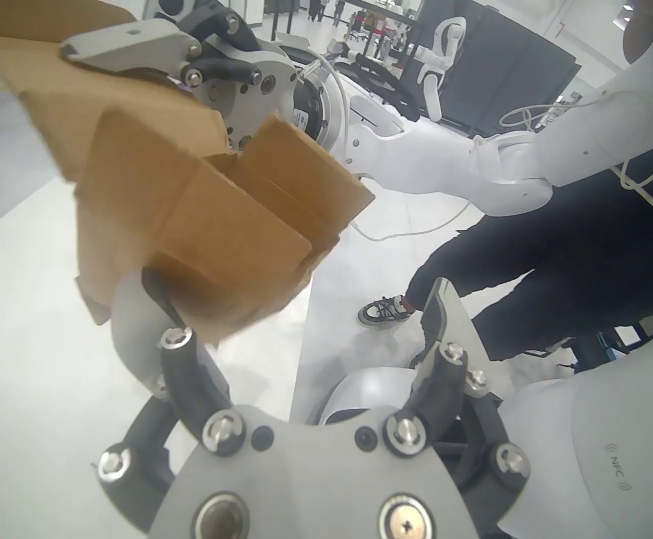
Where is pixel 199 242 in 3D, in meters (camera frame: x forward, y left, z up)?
(0.090, 0.044, 0.010)

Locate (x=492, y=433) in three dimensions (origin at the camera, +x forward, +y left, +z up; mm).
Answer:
(68, -52, -49)

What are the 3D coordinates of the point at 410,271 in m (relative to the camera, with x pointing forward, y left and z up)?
(1.580, -0.606, -0.014)

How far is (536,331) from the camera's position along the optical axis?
0.672 metres

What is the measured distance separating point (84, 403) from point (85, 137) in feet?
1.192

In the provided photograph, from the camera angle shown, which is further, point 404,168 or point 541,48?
point 541,48

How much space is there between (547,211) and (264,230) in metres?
0.739

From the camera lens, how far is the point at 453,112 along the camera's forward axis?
10.988 ft

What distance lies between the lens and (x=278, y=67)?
5.61 inches

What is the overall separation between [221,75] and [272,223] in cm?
9.4

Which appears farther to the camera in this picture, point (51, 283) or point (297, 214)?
point (51, 283)

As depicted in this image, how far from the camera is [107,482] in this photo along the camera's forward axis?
2.14 inches

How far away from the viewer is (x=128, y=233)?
0.294 ft

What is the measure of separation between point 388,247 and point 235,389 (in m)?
1.513

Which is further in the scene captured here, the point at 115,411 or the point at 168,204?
the point at 115,411

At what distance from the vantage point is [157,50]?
9.9 cm

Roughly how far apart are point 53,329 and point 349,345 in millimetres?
1047

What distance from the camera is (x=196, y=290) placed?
0.334 feet

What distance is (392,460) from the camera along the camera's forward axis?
0.177 ft

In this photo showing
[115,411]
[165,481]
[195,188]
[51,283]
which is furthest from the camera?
[51,283]

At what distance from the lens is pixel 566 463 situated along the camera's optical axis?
211 millimetres

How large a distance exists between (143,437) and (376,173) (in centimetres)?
29.5

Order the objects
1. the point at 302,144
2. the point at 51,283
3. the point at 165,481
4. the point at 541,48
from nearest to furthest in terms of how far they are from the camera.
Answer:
1. the point at 165,481
2. the point at 302,144
3. the point at 51,283
4. the point at 541,48
